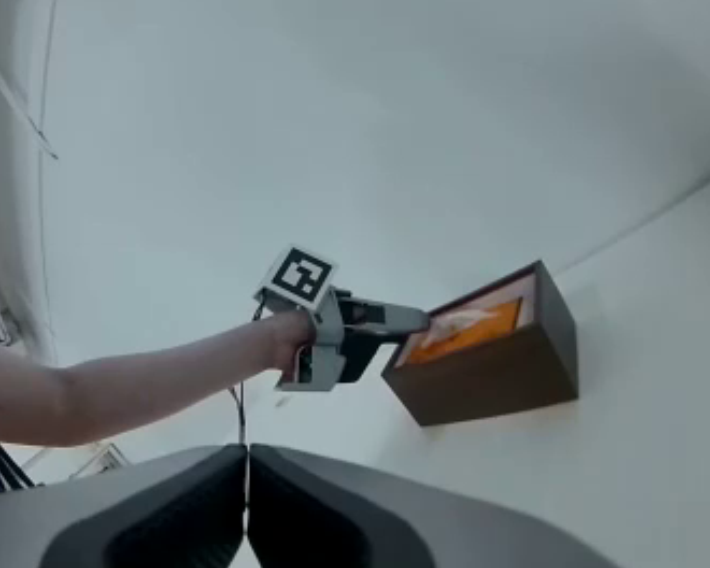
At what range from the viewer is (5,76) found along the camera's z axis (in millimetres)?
856

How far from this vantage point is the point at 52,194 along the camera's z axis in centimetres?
114.8

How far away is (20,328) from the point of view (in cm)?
318.4

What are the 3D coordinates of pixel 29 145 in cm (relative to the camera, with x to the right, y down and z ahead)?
(-159.7, -76.1, 103.5)

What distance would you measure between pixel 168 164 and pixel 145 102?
0.19 m

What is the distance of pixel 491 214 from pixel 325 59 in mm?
385

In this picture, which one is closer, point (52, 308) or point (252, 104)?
point (252, 104)

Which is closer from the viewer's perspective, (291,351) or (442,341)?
(291,351)

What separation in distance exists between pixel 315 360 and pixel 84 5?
1.21m

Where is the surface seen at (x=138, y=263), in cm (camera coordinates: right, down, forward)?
(-83.9, -8.6, 108.4)

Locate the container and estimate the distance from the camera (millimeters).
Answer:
[506, 371], 363 millimeters

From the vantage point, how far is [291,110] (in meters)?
0.60

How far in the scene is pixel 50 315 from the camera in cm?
220.3

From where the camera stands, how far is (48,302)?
204.2 centimetres

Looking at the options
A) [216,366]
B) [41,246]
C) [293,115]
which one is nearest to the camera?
[216,366]

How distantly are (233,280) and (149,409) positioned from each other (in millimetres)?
637

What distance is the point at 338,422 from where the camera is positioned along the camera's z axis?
0.65 m

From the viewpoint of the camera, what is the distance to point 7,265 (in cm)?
227.4
